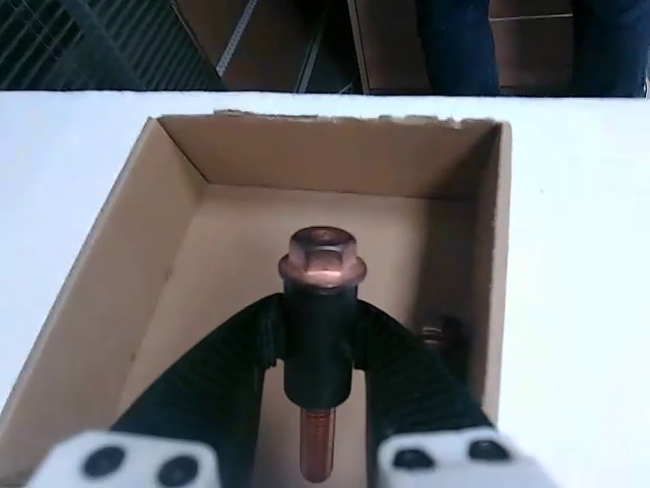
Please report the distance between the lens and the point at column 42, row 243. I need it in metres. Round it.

I'd estimate 0.27 m.

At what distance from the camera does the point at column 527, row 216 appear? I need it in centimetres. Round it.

Depth: 21 cm.

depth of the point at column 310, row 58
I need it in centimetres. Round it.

148 cm, roughly.

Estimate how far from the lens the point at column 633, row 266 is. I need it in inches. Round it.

It's 7 in away.

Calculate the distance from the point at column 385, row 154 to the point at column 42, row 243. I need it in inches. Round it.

Close to 8 in.

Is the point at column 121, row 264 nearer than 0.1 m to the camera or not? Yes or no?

no

